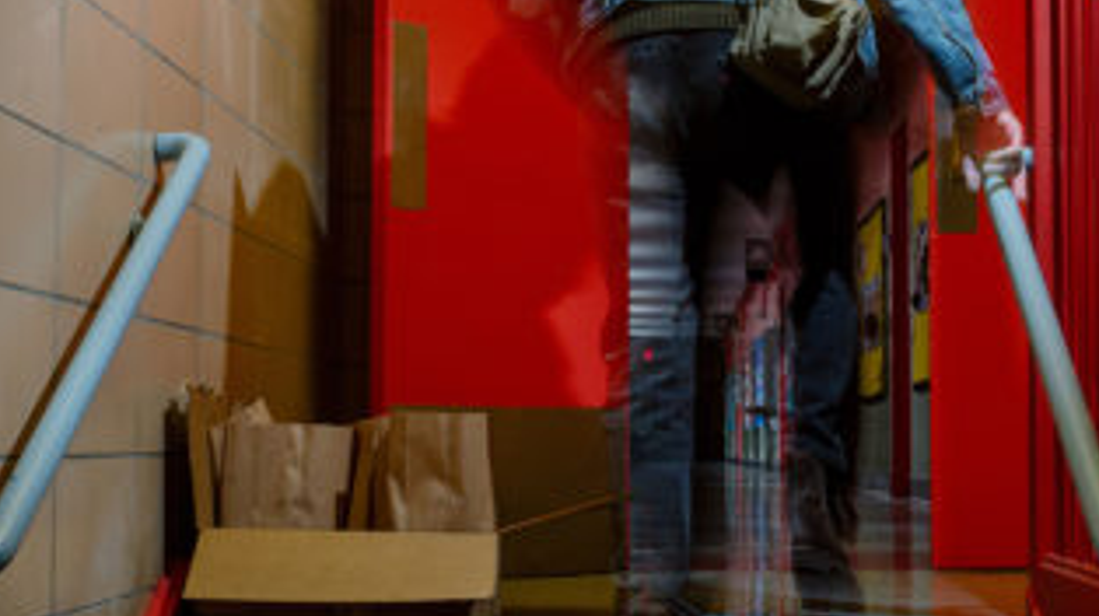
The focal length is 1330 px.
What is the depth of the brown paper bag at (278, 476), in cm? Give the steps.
Edge pixels: (220, 474), (350, 474)
Physical size ≈ 18.5 cm
Size in the image = 350 − 220 = 130 px
Distance from the camera = focal length × physical size / size in the image = 1330 × 18.5 / 130 = 189.3 cm
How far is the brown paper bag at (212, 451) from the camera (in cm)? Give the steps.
Edge pixels: (203, 383), (216, 528)
Physical size ≈ 20.5 cm
Size in the image = √((216 − 203)² + (528 − 383)²) = 146 px
Distance from the camera = focal length × physical size / size in the image = 1330 × 20.5 / 146 = 186.7 cm
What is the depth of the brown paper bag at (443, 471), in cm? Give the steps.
Edge pixels: (436, 410), (436, 532)
Physical size ≈ 17.6 cm
Size in the image = 532 − 410 = 122 px
Distance from the camera = focal length × physical size / size in the image = 1330 × 17.6 / 122 = 191.9 cm
